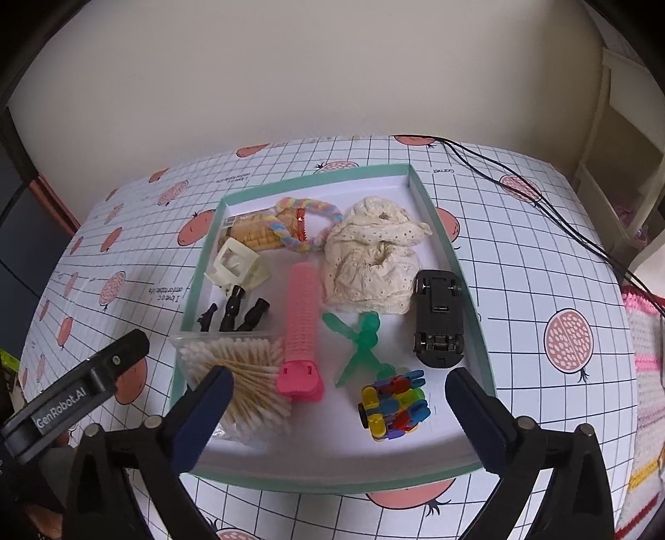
**Question:** Tell me how far into the scene point <430, 370> sits, measured from the camera. Round it.
**Answer:** Approx. 17cm

**Question:** How far from the camera would you say point <419, 462> is? Round it.
**Answer:** Approx. 14cm

**Question:** Point <274, 482> or point <390, 208>, which one's closer?
**Answer:** Point <274, 482>

**Question:** What is the distance between the camera and point <319, 473>? Round it.
**Answer:** Approx. 15cm

**Question:** Estimate the camera's range to point <487, 112>. Round it.
**Answer:** Approx. 30cm

**Question:** what depth is point <316, 309> at
Round it.
**Answer:** Approx. 19cm

**Question:** distance point <316, 309> and point <274, 482>
Round it.
**Answer:** Approx. 13cm

